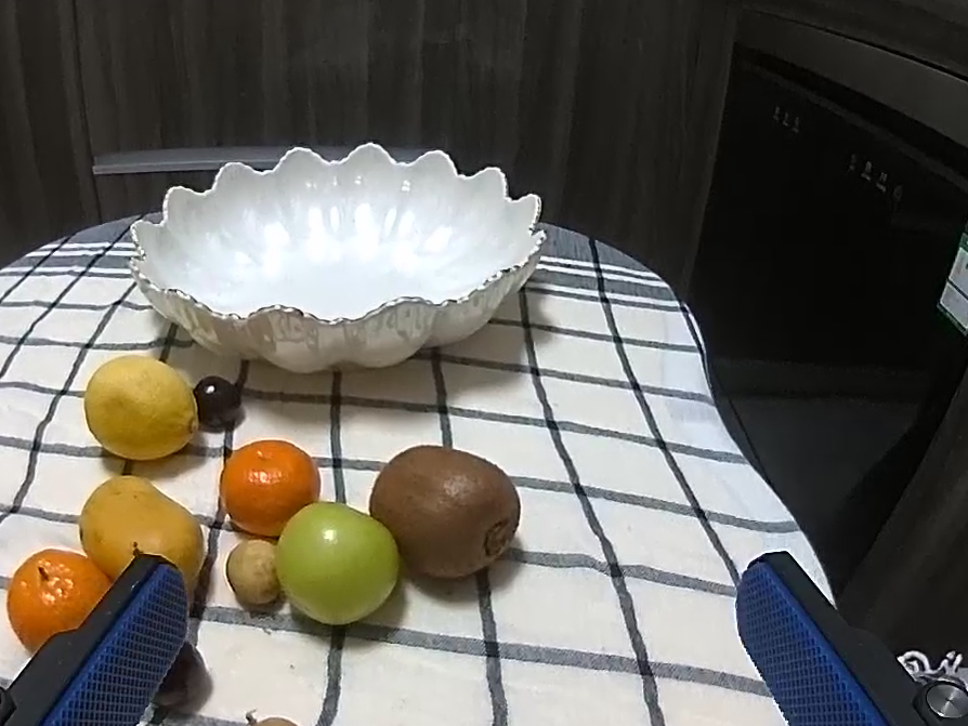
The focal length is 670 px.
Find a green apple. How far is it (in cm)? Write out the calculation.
Location: (336, 562)
Opposite edges: (280, 537), (392, 592)
Span in the image = sqrt((392 - 280)^2 + (592 - 537)^2) = 125 px
Physical span ≈ 4.8 cm
Depth = focal length * physical span / span in the image = 670 * 4.8 / 125 = 25.7 cm
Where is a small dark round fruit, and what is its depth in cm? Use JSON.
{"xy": [220, 401], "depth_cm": 35.3}
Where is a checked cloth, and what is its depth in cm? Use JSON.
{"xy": [453, 702], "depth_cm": 22.9}
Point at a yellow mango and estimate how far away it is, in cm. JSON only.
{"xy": [141, 531], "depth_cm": 24.2}
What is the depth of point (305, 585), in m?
0.237
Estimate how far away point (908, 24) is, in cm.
42.1
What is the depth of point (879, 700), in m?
0.063
